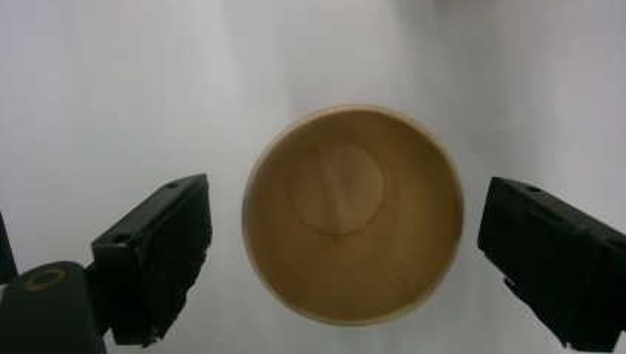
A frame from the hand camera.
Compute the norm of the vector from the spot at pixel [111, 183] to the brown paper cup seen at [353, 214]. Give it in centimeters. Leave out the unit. 14.4
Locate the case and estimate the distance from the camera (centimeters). not found
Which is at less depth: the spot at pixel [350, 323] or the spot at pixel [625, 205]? spot at pixel [350, 323]
